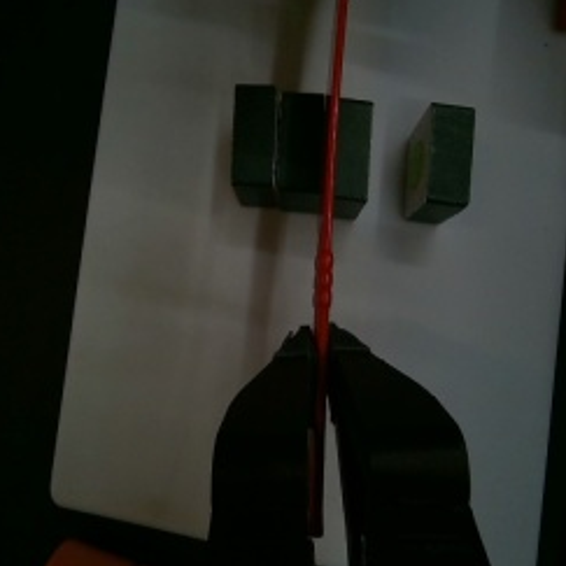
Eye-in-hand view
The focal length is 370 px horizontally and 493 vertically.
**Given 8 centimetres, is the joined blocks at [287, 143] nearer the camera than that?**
nope

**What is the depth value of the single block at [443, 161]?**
about 18.1 centimetres

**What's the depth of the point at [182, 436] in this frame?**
about 21.0 centimetres

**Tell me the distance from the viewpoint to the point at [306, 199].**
about 19.0 centimetres

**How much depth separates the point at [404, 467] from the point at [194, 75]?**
about 15.4 centimetres

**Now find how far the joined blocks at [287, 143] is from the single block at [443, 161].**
about 7.9 centimetres

